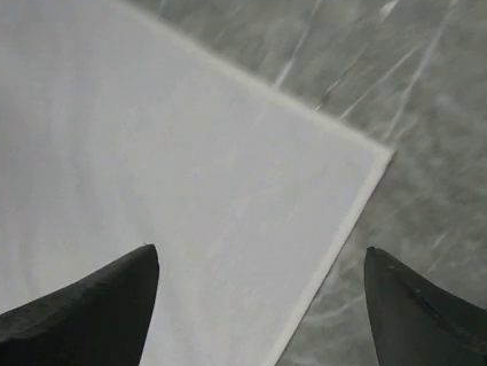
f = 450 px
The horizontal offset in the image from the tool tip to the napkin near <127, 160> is 12.6 centimeters left.
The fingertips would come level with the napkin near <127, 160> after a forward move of 20.0 centimeters.
